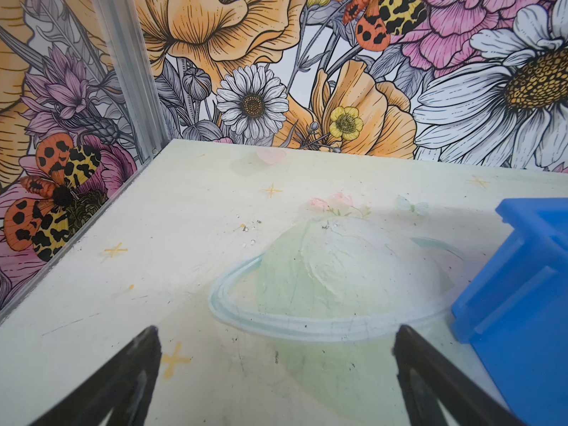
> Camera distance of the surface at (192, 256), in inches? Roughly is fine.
10 in.
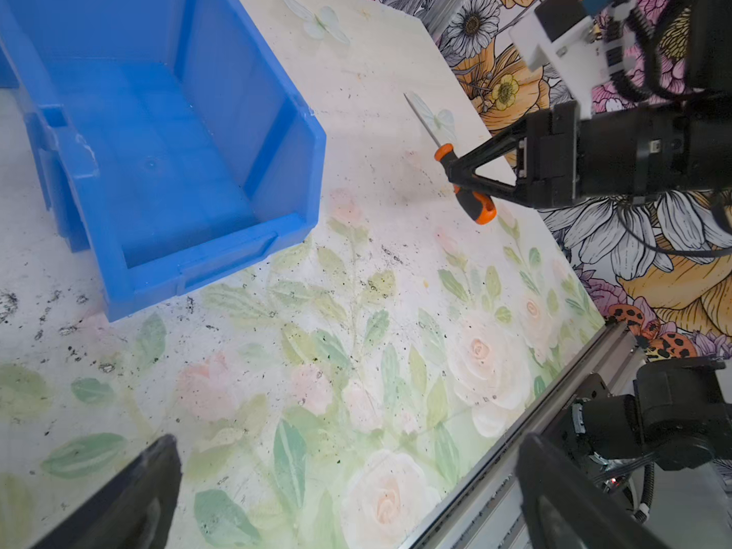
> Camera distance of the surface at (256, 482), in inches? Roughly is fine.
9 in.
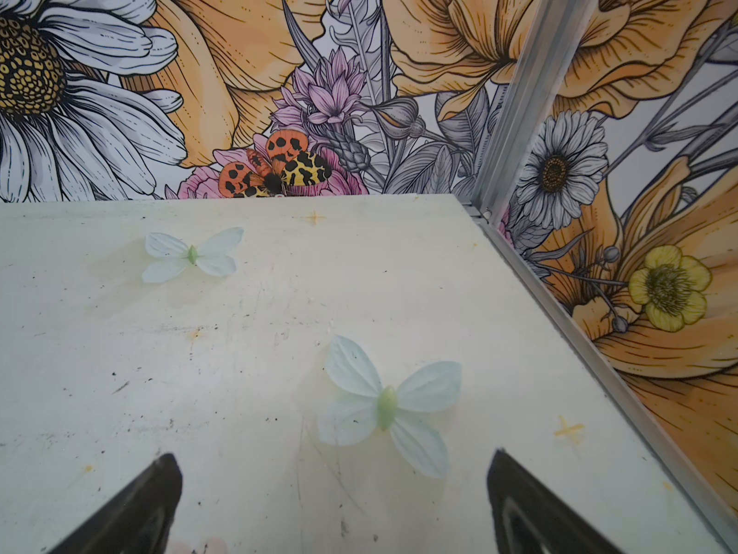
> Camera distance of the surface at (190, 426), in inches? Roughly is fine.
7 in.
